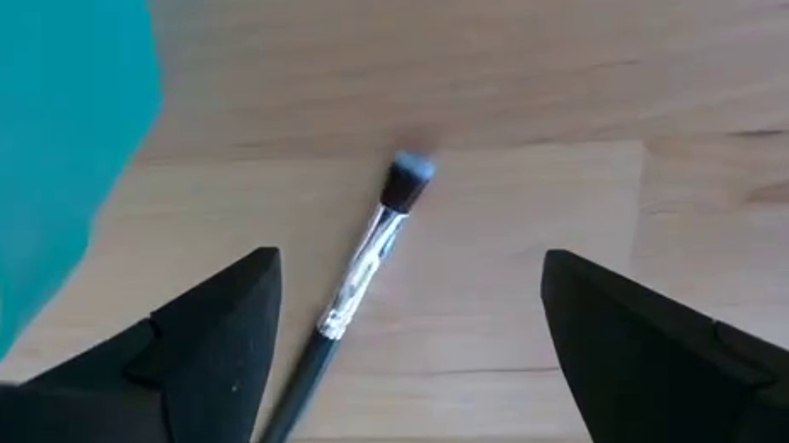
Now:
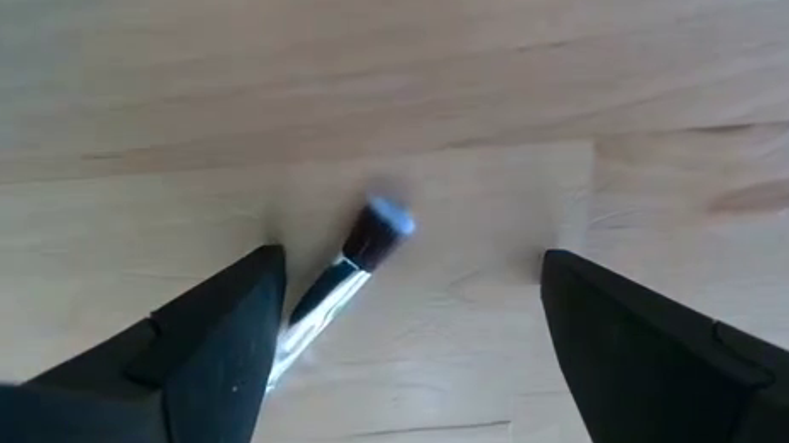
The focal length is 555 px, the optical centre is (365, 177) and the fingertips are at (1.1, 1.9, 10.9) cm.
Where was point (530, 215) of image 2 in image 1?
[590, 201]
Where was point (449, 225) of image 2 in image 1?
[518, 205]
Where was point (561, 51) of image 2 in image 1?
[622, 69]
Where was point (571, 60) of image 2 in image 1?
[630, 78]
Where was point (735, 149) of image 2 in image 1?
[767, 151]
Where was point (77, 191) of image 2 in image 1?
[231, 170]
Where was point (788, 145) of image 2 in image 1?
out of view
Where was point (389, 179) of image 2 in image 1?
[469, 167]
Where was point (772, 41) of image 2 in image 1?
out of view
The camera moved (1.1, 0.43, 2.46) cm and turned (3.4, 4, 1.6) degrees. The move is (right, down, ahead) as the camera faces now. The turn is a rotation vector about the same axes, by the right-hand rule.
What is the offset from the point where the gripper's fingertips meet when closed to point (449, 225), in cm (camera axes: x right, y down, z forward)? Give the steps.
In image 1: (518, 205)
Lens distortion: small
Without the rotation = (518, 205) rotated by (-3.4, -4, -1.6) degrees = (479, 234)
Parallax in x = 479 − 449 = 30 px
Pixels from centre = 479 − 365 = 114 px
Depth = (focal length × move right − pixels from centre × move ahead) ÷ parallax = (555 × 1.1 − 114 × 2.46) ÷ 30 = (610.5 − 280.44) ÷ 30 = 330.06 ÷ 30 = 11.0 cm
Right of the camera = (x − centre x) × depth ÷ focal length = (449 − 365) × 11.0 ÷ 555 = 1.7 cm
Down from the camera = (y − centre y) × depth ÷ focal length = (225 − 177) × 11.0 ÷ 555 = 1.0 cm
Offset = (right, down, depth) − fingertips = (1.7, 1.0, 11.0) − (1.1, 1.9, 10.9) = (0.6, -0.9, 0.1) cm
Is that point where the fingertips would close? yes
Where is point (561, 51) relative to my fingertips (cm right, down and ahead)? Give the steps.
In image 1: (622, 69)
Lens distortion: small
Without the rotation = (622, 69) rotated by (-3.4, -4, -1.6) degrees = (572, 99)
Parallax in y = 99 − 51 = 48 px
Pixels from centre = 99 − 177 = -78 px
Depth = (focal length × move down − pixels from centre × move ahead) ÷ parallax = (555 × 0.43 − (-78) × 2.46) ÷ 48 = (238.65 − (-191.88)) ÷ 48 = 430.53 ÷ 48 = 9.0 cm
Right of the camera = (x − centre x) × depth ÷ focal length = (561 − 365) × 9.0 ÷ 555 = 3.2 cm
Down from the camera = (y − centre y) × depth ÷ focal length = (51 − 177) × 9.0 ÷ 555 = -2.0 cm
Offset = (right, down, depth) − fingertips = (3.2, -2.0, 9.0) − (1.1, 1.9, 10.9) = (2.1, -3.9, -1.9) cm
Is that point where the fingertips would close? no
